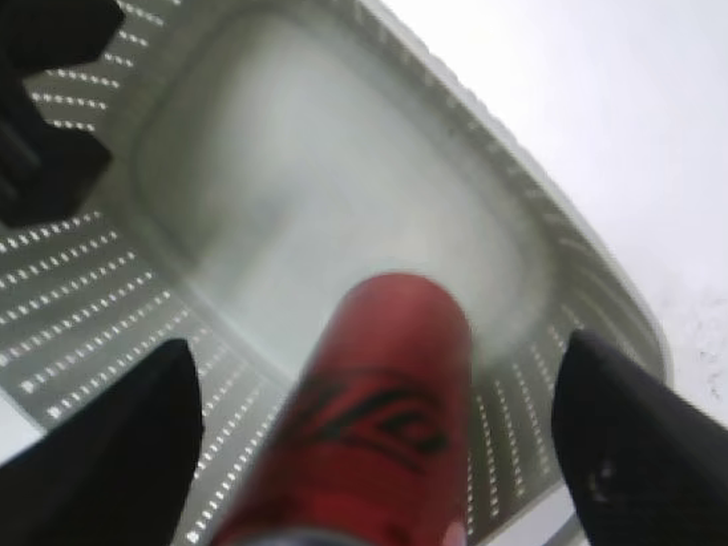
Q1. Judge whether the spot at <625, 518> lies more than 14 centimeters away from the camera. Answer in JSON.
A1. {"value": false}

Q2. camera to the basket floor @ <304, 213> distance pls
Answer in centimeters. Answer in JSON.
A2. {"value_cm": 32.1}

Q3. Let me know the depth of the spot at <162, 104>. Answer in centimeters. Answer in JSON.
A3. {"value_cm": 31.0}

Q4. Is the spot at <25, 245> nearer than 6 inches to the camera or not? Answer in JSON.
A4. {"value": false}

